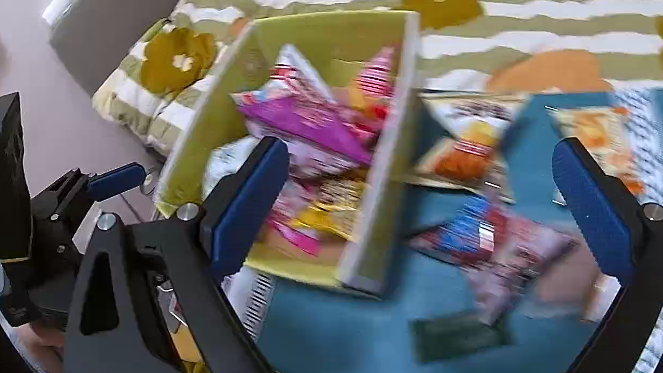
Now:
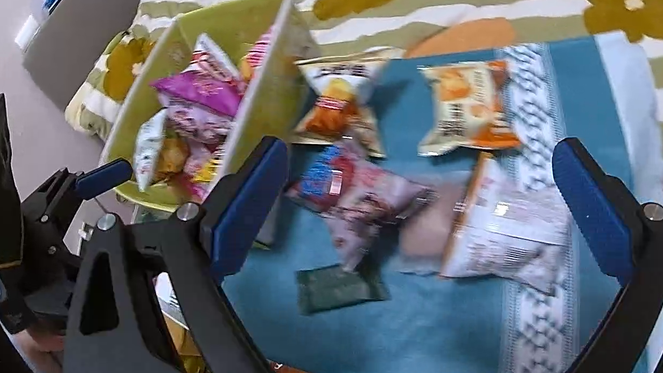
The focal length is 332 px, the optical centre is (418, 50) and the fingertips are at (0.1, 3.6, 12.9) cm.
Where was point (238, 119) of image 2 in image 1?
[381, 167]
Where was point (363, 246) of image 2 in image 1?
[509, 299]
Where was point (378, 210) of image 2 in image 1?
[531, 264]
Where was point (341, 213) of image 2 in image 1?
[494, 268]
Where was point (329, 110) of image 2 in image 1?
[471, 156]
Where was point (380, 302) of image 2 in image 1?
[504, 347]
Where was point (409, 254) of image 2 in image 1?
[543, 300]
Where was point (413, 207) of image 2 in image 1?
[558, 258]
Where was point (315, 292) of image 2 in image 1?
[433, 342]
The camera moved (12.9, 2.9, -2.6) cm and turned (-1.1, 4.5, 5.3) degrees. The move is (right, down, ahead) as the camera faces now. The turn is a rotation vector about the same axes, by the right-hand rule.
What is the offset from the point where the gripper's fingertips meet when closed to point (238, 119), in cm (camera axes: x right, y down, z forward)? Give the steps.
In image 1: (381, 167)
Lens distortion: too large to triangulate
Depth by eye ≈ 28.0 cm
Right of the camera ≈ -17.3 cm
Down from the camera ≈ 6.7 cm
Offset = (right, down, depth) − fingertips = (-17.3, 6.7, 28.0) − (0.1, 3.6, 12.9) = (-17.4, 3.1, 15.1) cm
Between the fingers? no
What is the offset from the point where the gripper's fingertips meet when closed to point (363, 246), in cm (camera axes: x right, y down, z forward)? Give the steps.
In image 1: (509, 299)
Lens distortion: too large to triangulate
Depth by eye ≈ 26.3 cm
Right of the camera ≈ -5.0 cm
Down from the camera ≈ 18.0 cm
Offset = (right, down, depth) − fingertips = (-5.0, 18.0, 26.3) − (0.1, 3.6, 12.9) = (-5.1, 14.4, 13.4) cm
Between the fingers? no
